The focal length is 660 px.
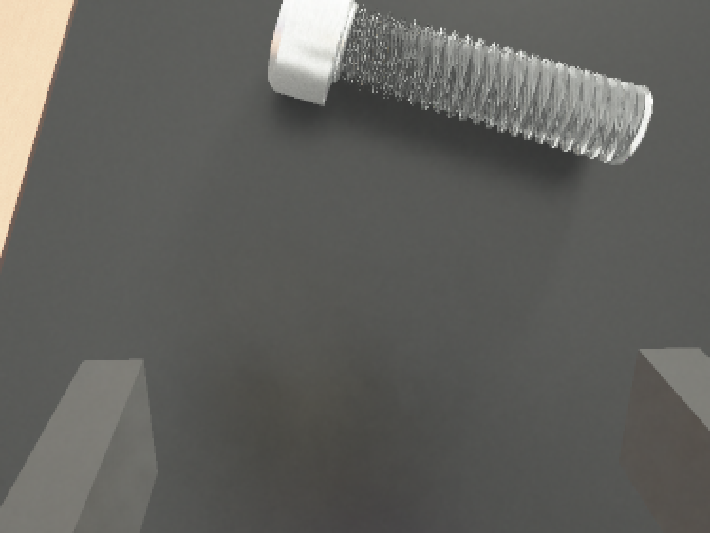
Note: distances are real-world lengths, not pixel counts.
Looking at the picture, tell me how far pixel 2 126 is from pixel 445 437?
2.507ft

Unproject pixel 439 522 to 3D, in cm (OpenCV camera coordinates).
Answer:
(1.9, 5.9, 16.1)

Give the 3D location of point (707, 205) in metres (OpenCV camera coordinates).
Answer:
(0.090, -0.016, 0.176)

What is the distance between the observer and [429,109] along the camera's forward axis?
0.171 metres

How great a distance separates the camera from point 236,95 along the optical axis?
0.544ft

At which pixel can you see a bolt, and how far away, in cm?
(448,73), 14.8 cm

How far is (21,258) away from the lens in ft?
0.512

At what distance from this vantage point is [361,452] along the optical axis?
0.160m

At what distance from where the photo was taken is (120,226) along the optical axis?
6.27 inches

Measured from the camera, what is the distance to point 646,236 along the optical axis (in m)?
0.173

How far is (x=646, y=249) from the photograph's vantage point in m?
0.173

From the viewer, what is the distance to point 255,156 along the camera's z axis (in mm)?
165
